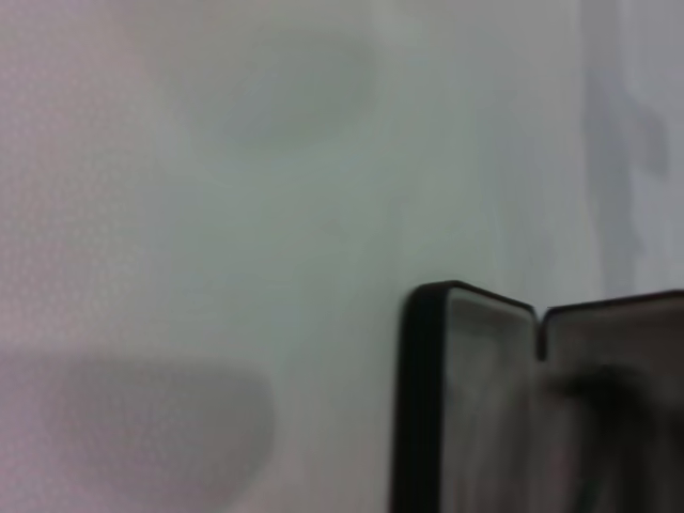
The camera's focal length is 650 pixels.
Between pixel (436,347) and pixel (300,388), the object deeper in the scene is pixel (436,347).
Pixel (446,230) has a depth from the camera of 9.0 in.
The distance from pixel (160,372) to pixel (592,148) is 10.9 in.
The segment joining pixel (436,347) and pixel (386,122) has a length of 2.9 in.
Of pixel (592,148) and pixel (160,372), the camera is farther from pixel (592,148).
